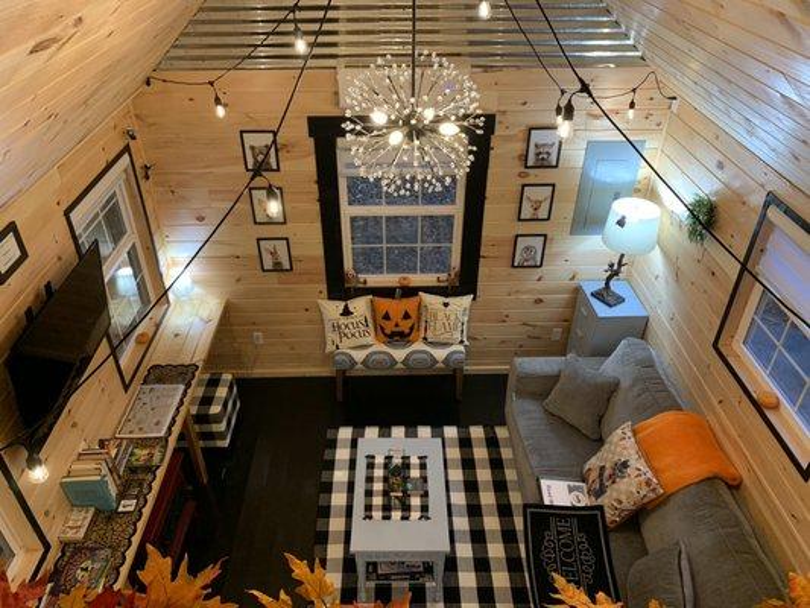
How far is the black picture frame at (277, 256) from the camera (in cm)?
459.0
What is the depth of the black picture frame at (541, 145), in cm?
421.9
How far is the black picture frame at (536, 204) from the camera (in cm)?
444.1
